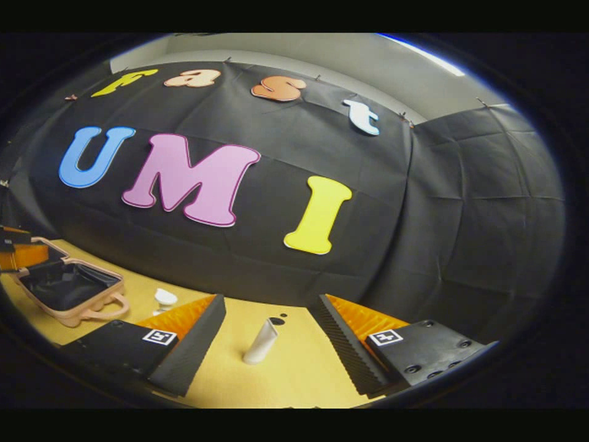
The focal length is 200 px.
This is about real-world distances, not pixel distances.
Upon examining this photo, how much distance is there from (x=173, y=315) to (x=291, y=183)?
534 mm

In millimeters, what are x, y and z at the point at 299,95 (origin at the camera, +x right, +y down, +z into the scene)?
(36, -563, 624)

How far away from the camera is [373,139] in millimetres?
717

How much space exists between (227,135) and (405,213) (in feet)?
2.509

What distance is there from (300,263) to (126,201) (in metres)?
0.591

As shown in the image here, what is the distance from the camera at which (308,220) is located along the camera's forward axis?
597 mm

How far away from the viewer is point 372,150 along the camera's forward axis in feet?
2.323

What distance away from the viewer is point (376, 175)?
705mm

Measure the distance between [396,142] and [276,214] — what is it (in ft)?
2.314

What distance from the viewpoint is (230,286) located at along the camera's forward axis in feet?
1.830

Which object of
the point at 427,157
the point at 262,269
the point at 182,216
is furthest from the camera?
the point at 427,157

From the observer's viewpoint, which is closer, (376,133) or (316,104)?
(316,104)

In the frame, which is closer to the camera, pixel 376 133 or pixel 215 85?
pixel 215 85

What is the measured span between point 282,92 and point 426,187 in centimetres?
77.0

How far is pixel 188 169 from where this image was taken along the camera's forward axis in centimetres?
47.7

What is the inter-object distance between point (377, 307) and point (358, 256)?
0.268 metres

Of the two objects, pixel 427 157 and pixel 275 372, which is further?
pixel 427 157

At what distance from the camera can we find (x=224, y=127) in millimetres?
516

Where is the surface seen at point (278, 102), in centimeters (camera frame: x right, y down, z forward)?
(-4.2, -48.4, 58.2)

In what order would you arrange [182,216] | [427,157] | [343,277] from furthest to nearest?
[427,157], [343,277], [182,216]

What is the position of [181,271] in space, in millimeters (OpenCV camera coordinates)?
(-345, 175, 509)

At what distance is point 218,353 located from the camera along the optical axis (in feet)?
0.985

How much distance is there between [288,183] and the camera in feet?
1.893
